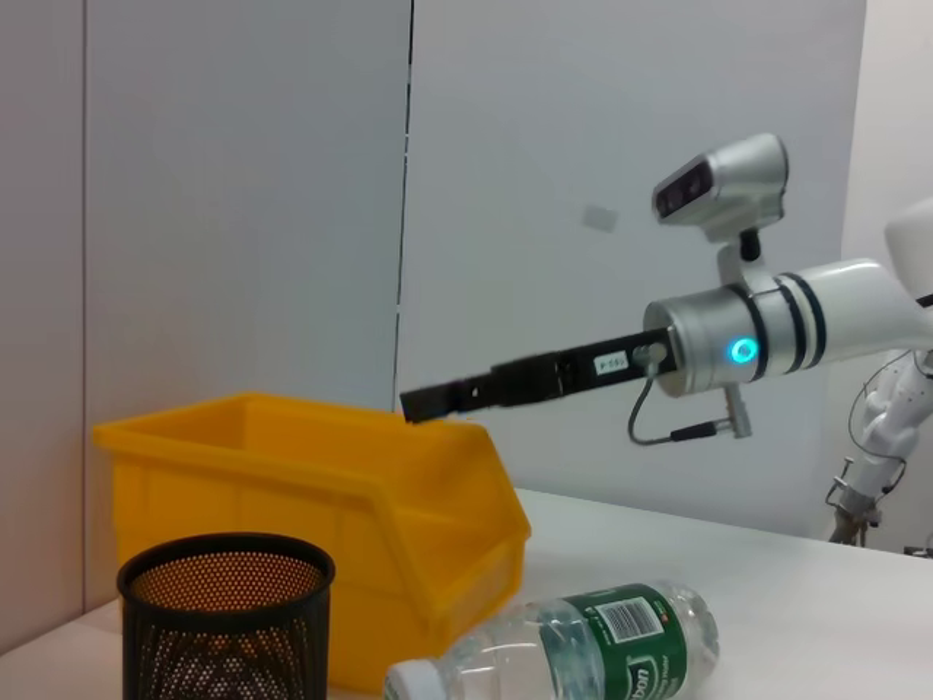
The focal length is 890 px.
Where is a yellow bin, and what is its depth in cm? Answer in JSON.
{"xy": [413, 509], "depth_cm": 57.2}
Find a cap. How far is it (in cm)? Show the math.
Location: (413, 678)
Endpoints: (387, 679), (442, 679)
Span in the image = 442 - 387 = 55 px
Actual span ≈ 2.5 cm
Depth = focal length · actual span / span in the image = 890 · 2.5 / 55 = 40.5 cm
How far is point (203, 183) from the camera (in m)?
0.595
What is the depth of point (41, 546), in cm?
50.4
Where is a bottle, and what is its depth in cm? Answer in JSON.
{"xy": [630, 642], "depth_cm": 42.6}
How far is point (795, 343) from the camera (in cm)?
51.0
